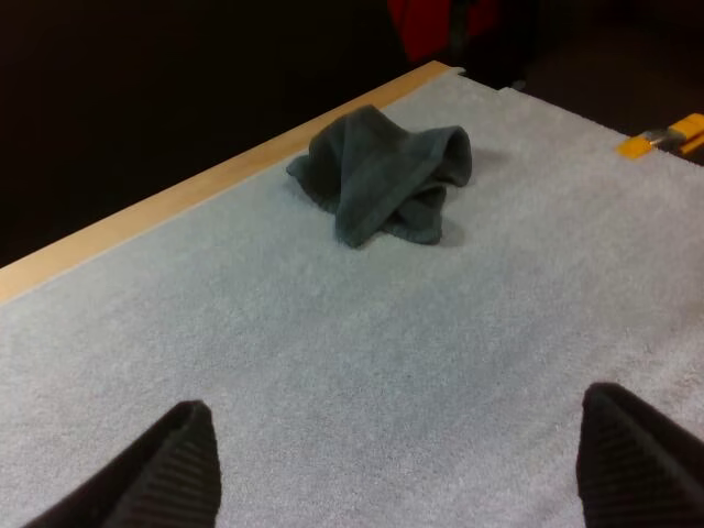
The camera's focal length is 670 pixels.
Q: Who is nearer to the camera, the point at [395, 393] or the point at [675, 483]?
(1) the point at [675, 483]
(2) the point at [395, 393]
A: (1) the point at [675, 483]
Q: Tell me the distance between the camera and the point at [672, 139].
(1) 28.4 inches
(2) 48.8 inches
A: (1) 28.4 inches
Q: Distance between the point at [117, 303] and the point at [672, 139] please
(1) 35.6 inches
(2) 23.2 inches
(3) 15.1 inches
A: (2) 23.2 inches
